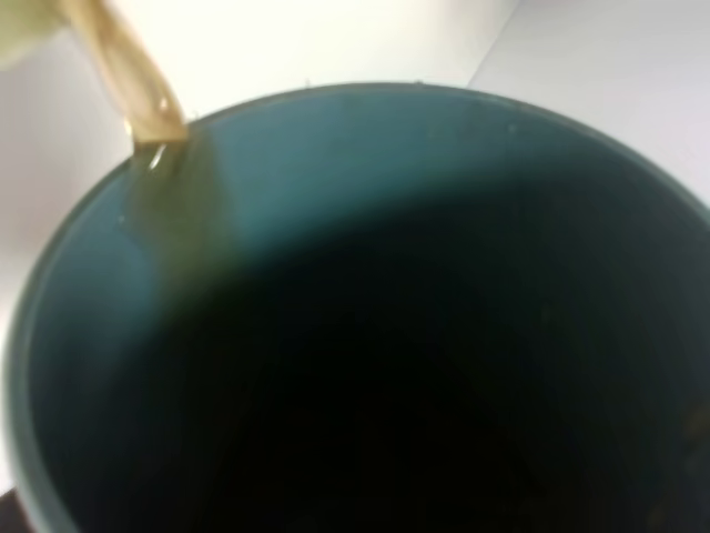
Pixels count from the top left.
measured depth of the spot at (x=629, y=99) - 36 inches
